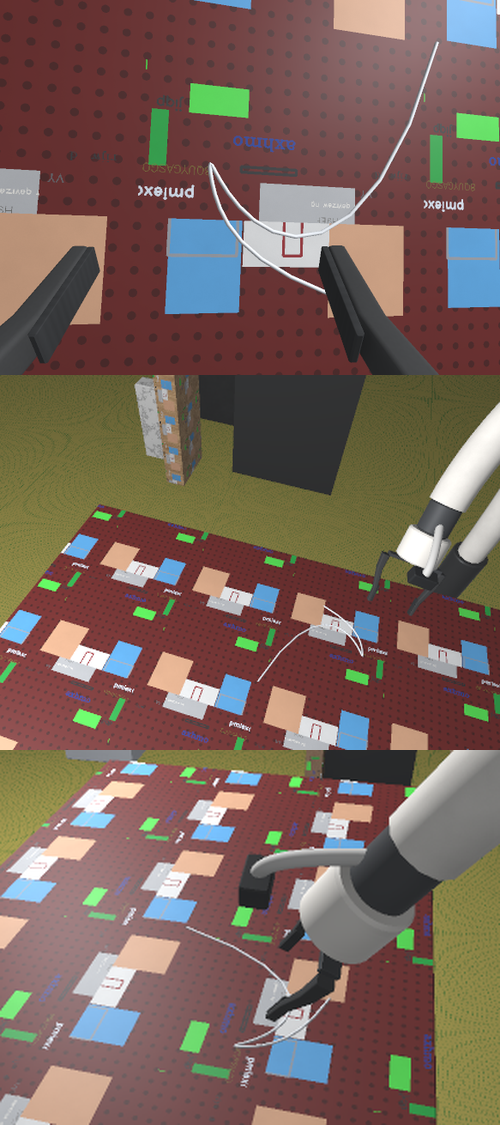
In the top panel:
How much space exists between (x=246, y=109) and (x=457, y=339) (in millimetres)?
267

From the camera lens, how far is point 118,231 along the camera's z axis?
0.734ft

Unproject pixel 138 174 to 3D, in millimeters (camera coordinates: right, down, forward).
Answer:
(-82, -10, 229)

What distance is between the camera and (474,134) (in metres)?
0.298

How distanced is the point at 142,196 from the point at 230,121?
0.088 meters

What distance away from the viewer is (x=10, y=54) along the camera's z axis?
0.702 ft

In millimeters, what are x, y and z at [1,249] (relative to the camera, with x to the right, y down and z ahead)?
(-167, 41, 207)

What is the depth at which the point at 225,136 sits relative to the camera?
245 mm

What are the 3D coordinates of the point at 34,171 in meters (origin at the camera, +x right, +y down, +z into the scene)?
(-0.149, -0.011, 0.213)

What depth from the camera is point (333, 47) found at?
27.0 cm

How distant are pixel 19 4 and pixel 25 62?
0.136ft

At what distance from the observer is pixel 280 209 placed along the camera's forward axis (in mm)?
252

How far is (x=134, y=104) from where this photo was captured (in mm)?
231

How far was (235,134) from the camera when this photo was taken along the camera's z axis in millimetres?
247

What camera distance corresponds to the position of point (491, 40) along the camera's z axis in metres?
0.308

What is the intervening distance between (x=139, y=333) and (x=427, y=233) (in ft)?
0.815
